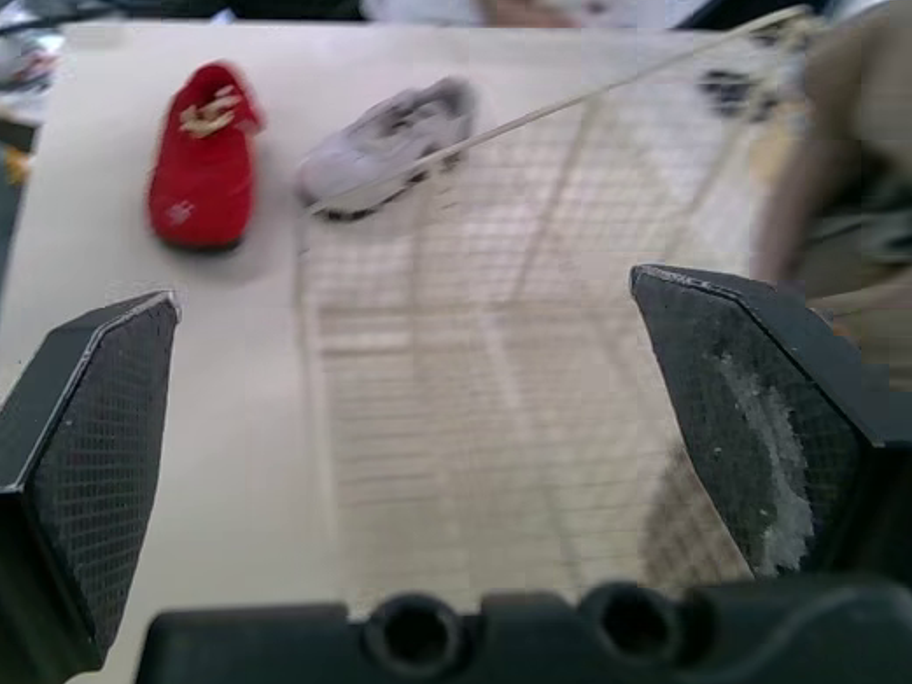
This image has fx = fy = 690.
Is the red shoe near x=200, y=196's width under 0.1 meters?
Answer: yes
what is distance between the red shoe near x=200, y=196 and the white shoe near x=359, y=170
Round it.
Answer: about 0.11 meters
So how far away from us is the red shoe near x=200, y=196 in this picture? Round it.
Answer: about 0.45 meters
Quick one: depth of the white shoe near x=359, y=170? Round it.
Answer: about 0.49 meters
